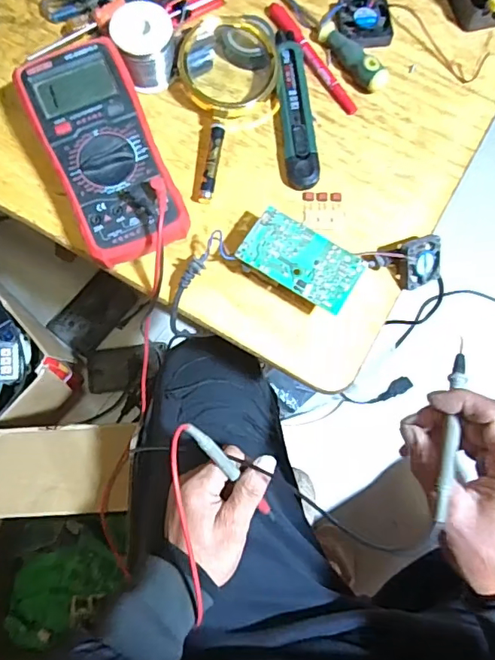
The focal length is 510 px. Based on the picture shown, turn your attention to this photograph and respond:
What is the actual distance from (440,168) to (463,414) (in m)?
0.24

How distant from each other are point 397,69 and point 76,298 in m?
0.71

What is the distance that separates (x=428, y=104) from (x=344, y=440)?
0.75 m

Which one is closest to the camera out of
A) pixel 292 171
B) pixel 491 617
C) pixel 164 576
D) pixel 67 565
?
pixel 491 617

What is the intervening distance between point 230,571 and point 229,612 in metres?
0.08

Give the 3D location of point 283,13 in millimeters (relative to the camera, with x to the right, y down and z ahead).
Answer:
(35, -308, 492)

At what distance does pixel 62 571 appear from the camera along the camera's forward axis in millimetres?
712

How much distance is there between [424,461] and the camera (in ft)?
1.16

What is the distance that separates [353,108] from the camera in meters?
0.47

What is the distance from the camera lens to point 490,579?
32.8 cm

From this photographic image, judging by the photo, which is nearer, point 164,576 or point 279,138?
point 164,576

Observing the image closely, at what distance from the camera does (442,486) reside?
0.33 metres

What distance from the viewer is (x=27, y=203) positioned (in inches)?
17.67

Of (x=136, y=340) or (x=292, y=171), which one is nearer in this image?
(x=292, y=171)

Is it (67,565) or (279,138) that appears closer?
(279,138)

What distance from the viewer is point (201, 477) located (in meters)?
0.42

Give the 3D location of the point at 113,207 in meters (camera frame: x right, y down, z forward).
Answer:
(-0.107, -0.099, 0.407)

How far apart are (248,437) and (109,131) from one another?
0.31 m

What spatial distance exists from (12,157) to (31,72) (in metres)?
0.08

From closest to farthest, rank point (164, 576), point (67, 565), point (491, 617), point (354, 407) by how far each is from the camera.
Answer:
point (491, 617) → point (164, 576) → point (67, 565) → point (354, 407)

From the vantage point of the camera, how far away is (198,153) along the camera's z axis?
1.504 feet

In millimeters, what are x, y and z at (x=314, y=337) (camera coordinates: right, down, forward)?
(56, 6, 427)

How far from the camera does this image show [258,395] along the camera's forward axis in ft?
1.73
